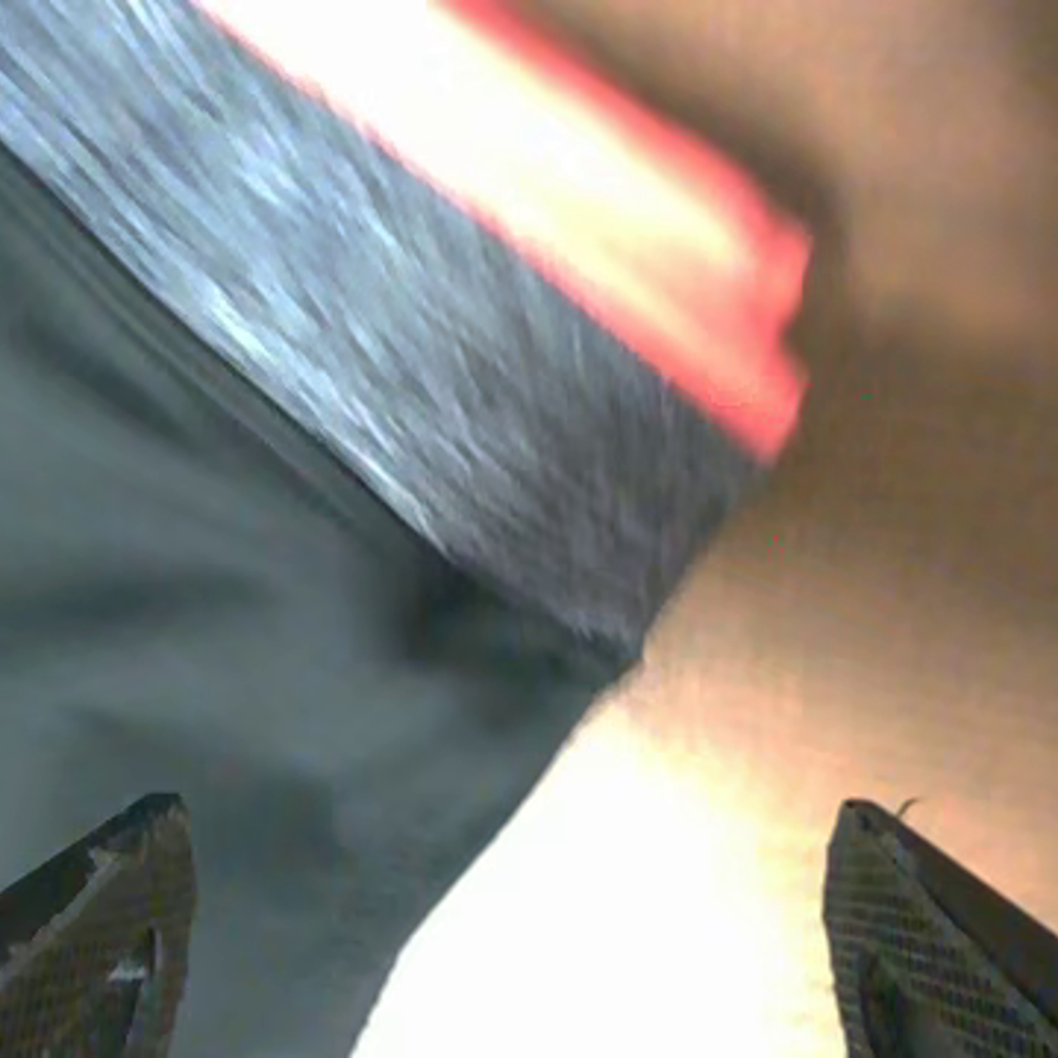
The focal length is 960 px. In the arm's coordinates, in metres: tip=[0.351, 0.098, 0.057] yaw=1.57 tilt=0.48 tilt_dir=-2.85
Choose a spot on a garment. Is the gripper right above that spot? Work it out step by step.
Garment: at (151, 480)
Going straight down, the gripper lands at: (575, 741)
Error right in the image ≈ -0.081 m
Error up in the image ≈ 0.046 m
Image right, in the arm's axes = (cos(yaw), sin(yaw)) = (cos(1.57), sin(1.57)) = (0.001, 1.000)
Image up, in the arm's axes = (-sin(yaw), cos(yaw)) = (-1.000, 0.001)
Move = error right × image right + error up × image up = -0.081 × (0.001, 1.000) + 0.046 × (-1.000, 0.001) = (-0.046, -0.081) m
New position = tip + move = (0.351, 0.098) + (-0.046, -0.081) = (0.305, 0.017) m
Length of the move = √((-0.046)² + (-0.081)²) = 0.093 m
Lined up (within 0.02 m)? 0.093 ≥ 0.02, so no
